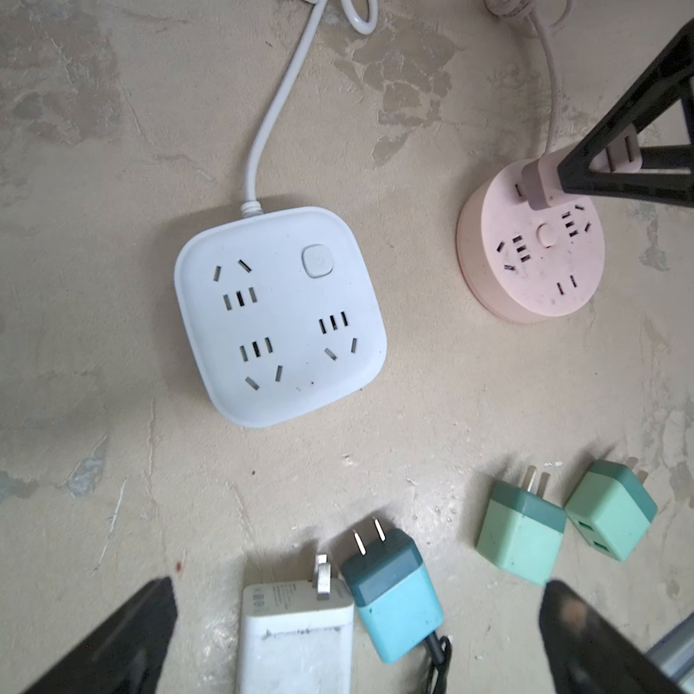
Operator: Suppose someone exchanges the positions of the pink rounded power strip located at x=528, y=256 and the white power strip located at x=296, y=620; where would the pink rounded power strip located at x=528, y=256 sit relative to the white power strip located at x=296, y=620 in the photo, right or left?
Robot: Left.
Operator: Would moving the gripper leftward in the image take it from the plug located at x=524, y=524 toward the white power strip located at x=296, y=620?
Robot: Yes.
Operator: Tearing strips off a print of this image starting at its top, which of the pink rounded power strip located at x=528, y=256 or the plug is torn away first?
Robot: The pink rounded power strip.
